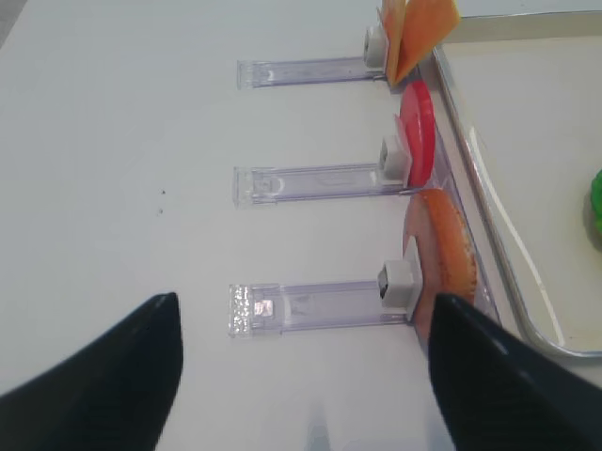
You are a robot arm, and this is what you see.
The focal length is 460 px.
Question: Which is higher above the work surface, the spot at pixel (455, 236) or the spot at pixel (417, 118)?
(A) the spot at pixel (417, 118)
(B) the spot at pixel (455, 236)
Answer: B

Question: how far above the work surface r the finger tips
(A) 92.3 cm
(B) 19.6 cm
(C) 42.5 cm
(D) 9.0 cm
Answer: B

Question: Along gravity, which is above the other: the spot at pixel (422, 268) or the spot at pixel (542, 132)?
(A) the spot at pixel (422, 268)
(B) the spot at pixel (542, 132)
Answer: A

